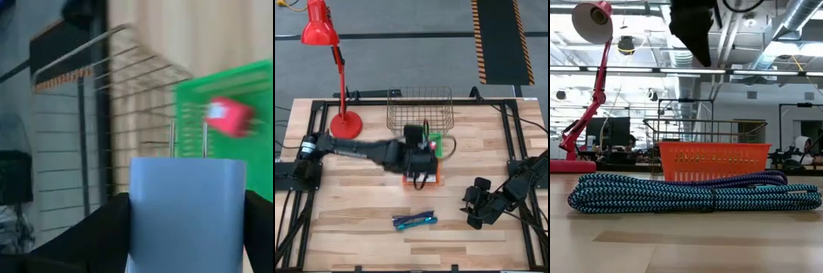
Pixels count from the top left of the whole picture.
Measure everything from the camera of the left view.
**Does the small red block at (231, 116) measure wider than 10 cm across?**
Nope.

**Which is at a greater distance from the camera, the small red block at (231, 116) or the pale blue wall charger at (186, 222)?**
The small red block.

